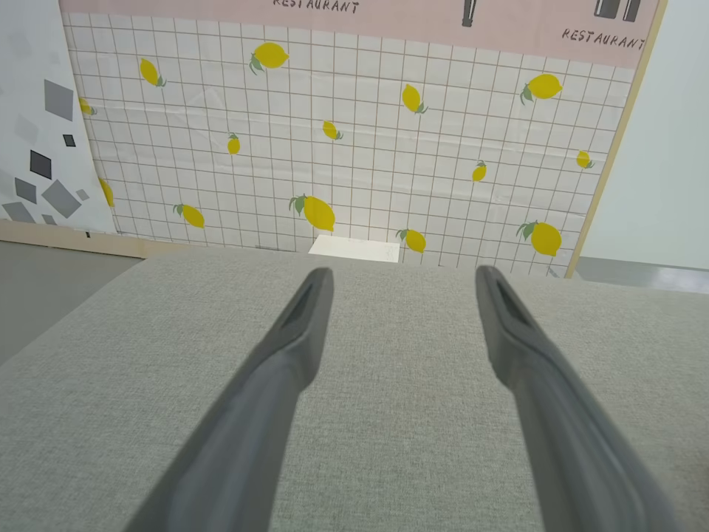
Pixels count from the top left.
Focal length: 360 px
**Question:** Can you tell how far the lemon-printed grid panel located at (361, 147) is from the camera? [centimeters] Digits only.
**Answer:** 82.0

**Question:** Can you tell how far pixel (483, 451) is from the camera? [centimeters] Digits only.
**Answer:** 21.5

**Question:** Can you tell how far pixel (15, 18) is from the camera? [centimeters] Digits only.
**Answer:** 77.3

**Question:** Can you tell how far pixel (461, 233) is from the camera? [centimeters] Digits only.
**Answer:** 89.1

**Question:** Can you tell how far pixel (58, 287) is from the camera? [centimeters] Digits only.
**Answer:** 94.8

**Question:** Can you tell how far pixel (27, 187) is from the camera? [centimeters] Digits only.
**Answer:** 99.0

